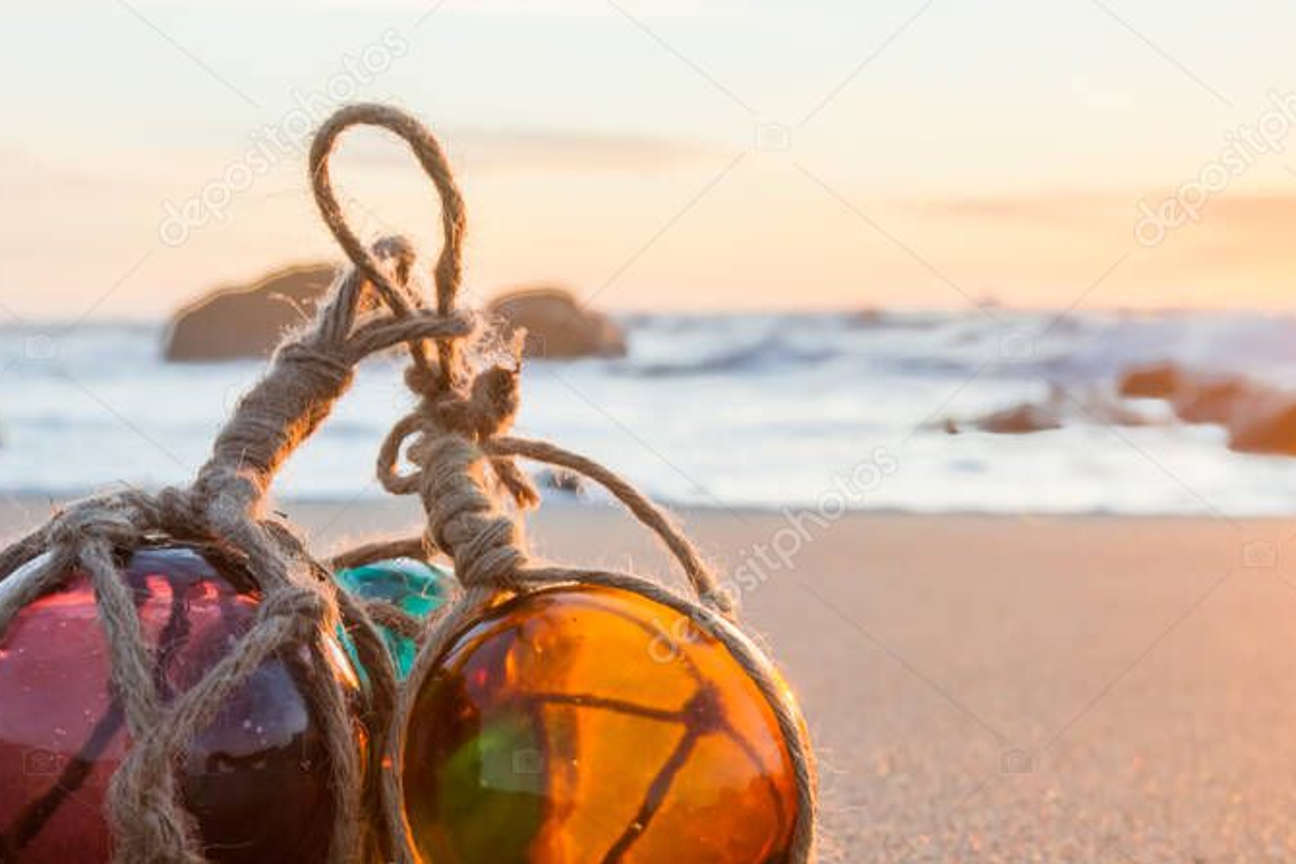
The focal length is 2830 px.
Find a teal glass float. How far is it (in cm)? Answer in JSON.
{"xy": [399, 594], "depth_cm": 65.5}
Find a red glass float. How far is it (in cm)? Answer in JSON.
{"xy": [84, 735], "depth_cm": 55.9}
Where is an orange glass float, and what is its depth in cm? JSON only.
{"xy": [596, 787], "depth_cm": 56.6}
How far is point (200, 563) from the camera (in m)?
0.586
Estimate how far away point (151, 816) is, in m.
0.552
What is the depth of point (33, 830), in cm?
56.5
